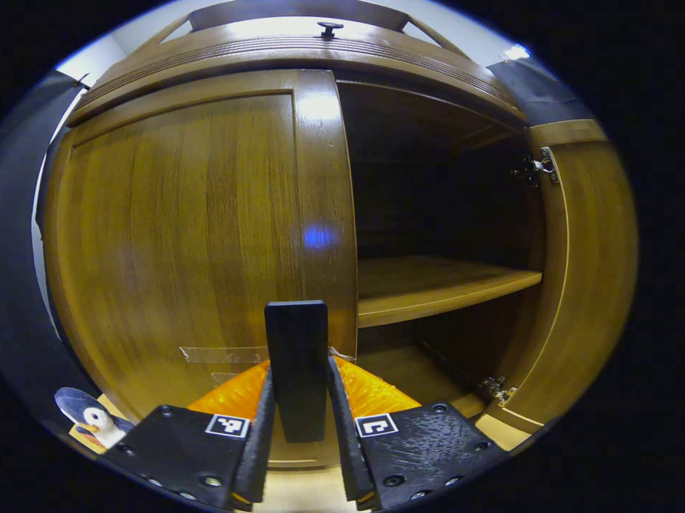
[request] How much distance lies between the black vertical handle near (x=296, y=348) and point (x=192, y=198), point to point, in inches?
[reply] Best guess: 4.5 in.
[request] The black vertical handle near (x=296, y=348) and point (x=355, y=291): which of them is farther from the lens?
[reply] Point (x=355, y=291) is deeper.
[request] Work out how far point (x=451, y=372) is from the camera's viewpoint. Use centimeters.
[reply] I'd say 36.4 cm.
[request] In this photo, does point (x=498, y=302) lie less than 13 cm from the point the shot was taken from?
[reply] no
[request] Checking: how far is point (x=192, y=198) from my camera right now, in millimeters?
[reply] Looks like 108 mm.
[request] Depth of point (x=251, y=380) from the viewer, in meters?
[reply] 0.098 m or so.
